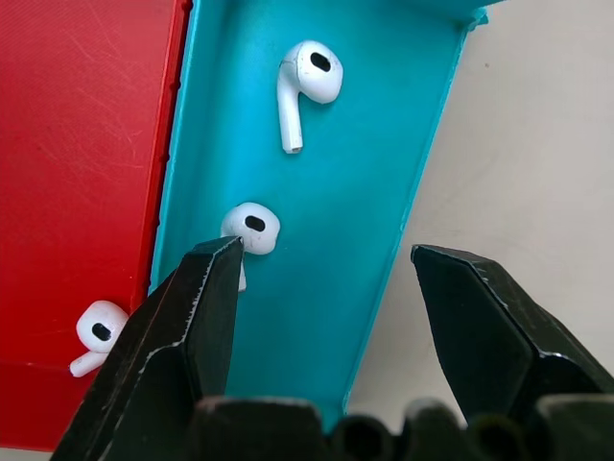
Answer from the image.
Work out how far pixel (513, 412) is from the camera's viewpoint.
approximately 2.6 inches

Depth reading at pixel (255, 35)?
approximately 4.4 inches

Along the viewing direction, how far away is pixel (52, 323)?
approximately 5.1 inches

